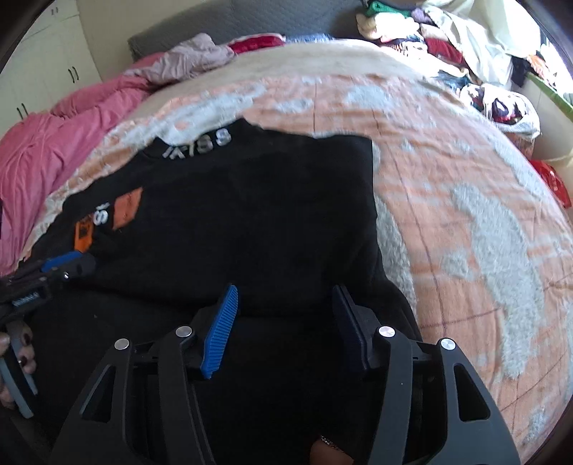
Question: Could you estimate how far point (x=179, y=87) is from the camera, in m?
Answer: The camera is 0.672 metres from point (x=179, y=87).

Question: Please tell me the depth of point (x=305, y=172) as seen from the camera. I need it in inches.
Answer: 6.9 inches, roughly.

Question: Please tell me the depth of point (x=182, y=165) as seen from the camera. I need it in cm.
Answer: It's roughly 22.3 centimetres from the lens.

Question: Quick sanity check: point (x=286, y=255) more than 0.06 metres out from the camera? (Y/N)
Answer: Y

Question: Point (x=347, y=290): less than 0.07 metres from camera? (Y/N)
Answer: N

